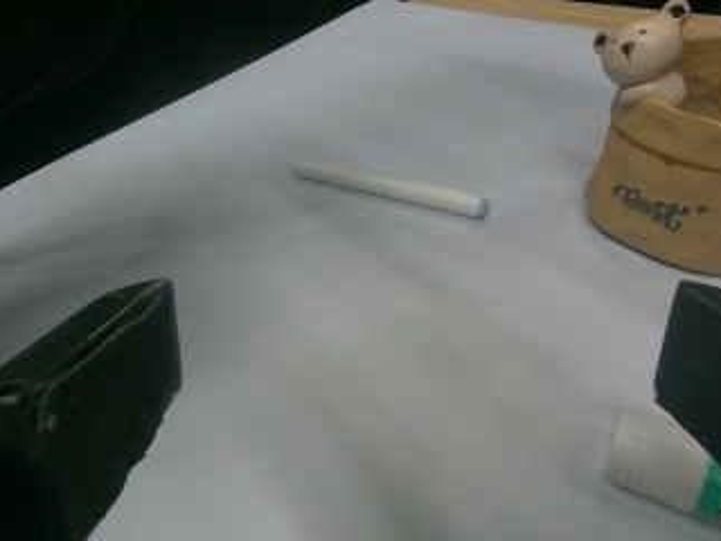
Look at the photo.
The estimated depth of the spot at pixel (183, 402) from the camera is 9.2 in.
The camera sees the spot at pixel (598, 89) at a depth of 13.6 in.
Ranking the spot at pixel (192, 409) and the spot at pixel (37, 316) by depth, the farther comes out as the spot at pixel (37, 316).
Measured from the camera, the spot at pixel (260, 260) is 11.6 in away.
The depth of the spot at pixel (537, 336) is 8.5 in.
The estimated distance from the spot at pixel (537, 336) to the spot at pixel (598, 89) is 8.9 in.
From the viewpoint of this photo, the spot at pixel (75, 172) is 17.2 in away.
